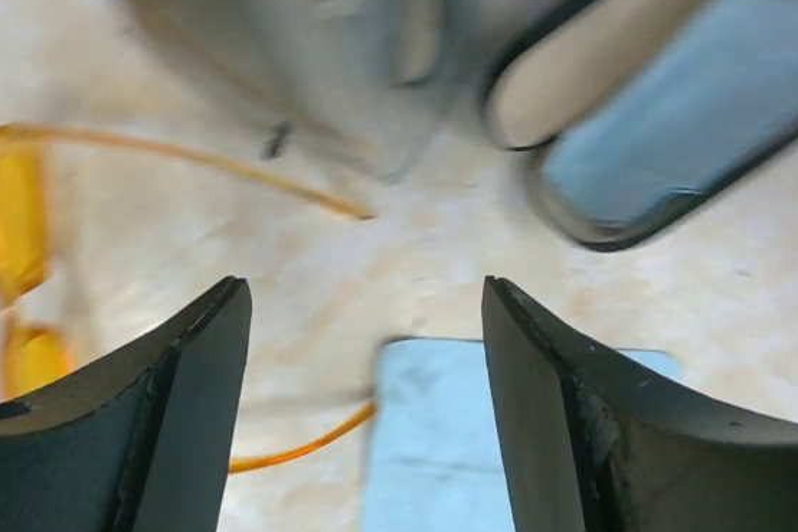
Input: How far does the blue cloth at (792, 33) lie from the point of view of this shot? Round it.
Output: 0.24 m.
Input: How big is the sideways gap from the hand to the blue cloth at (792, 33), and which way? Round it.
Output: 0.16 m to the right, more or less.
